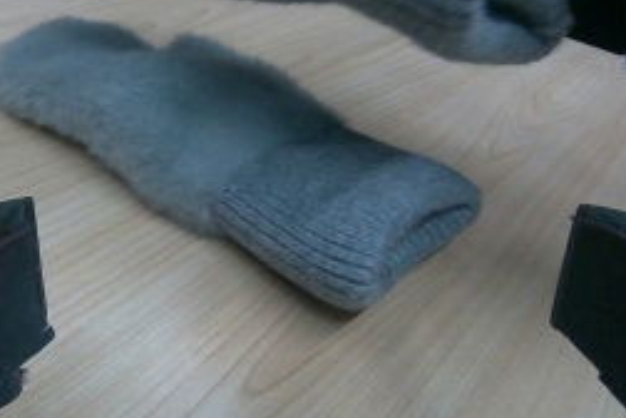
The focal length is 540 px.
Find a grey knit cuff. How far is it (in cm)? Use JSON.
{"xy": [341, 210], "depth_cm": 17.0}
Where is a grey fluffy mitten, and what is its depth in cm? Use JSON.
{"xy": [217, 138], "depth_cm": 20.9}
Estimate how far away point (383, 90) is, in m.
0.319
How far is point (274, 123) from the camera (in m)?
0.218
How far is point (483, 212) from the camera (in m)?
0.233
